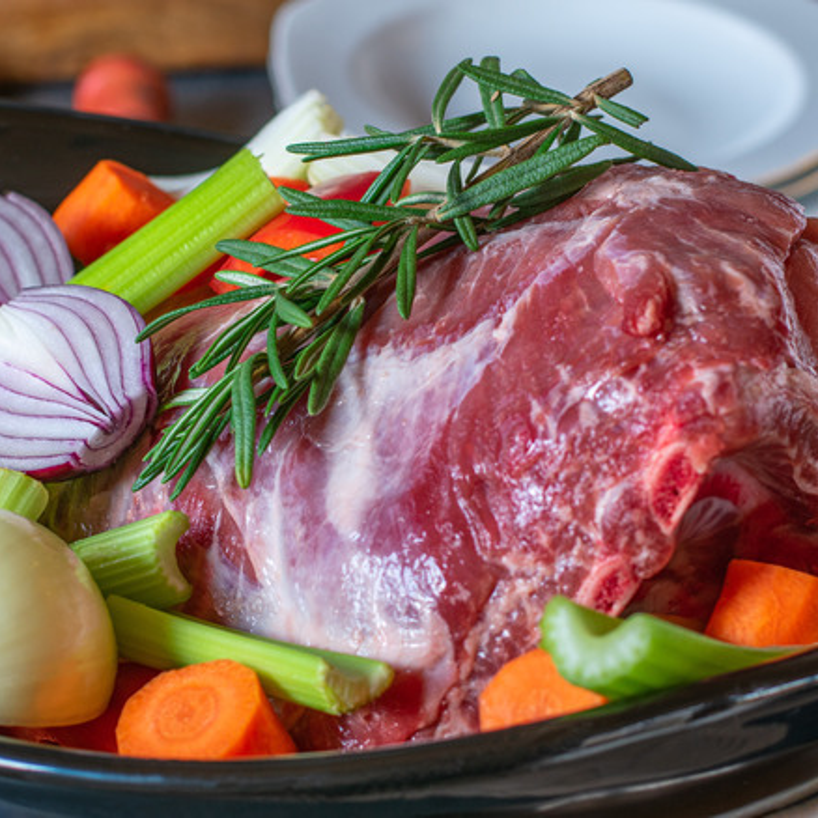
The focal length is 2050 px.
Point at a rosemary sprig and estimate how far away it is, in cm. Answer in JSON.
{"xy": [381, 249], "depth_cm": 49.5}
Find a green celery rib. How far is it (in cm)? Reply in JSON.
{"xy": [254, 652], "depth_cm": 47.0}
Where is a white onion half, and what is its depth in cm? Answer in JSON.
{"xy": [6, 628], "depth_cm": 45.6}
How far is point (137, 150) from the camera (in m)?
0.66
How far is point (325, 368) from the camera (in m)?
0.48
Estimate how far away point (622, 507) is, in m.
0.44
